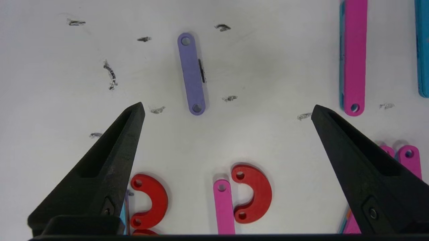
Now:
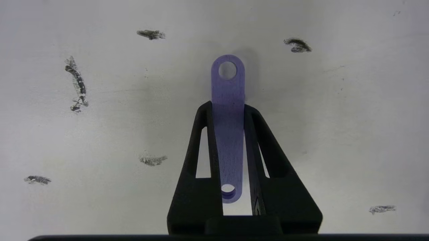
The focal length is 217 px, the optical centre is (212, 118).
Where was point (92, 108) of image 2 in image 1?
[120, 85]
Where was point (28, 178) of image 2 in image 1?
[90, 134]
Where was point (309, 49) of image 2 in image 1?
[230, 28]
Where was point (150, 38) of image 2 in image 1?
[144, 41]
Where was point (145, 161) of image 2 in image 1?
[153, 111]
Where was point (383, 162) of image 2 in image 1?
[294, 84]
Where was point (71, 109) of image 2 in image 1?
[109, 88]
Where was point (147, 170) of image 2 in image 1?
[156, 117]
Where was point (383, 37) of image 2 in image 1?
[269, 12]
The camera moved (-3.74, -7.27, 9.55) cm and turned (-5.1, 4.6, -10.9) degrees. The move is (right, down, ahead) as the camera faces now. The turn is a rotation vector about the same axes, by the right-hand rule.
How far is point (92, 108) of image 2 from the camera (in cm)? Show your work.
Same point in image 1: (120, 85)
Lens distortion: small
Without the rotation = (120, 85) rotated by (5.1, -4.6, 10.9) degrees = (107, 44)
Parallax in y = 44 - 108 = -64 px
Pixels from centre = 44 - 118 = -74 px
Depth = (focal length * move down - pixels from centre * move ahead) / parallax = (217 * (-7.27) - (-74) * 9.55) / (-64) = (-1577.59 - (-706.7)) / (-64) = -870.89 / (-64) = 13.6 cm
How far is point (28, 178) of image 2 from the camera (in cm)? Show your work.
Same point in image 1: (90, 134)
Lens distortion: small
Without the rotation = (90, 134) rotated by (5.1, -4.6, 10.9) degrees = (67, 89)
Parallax in y = 89 - 178 = -89 px
Pixels from centre = 89 - 118 = -29 px
Depth = (focal length * move down - pixels from centre * move ahead) / parallax = (217 * (-7.27) - (-29) * 9.55) / (-89) = (-1577.59 - (-276.95)) / (-89) = -1300.64 / (-89) = 14.6 cm
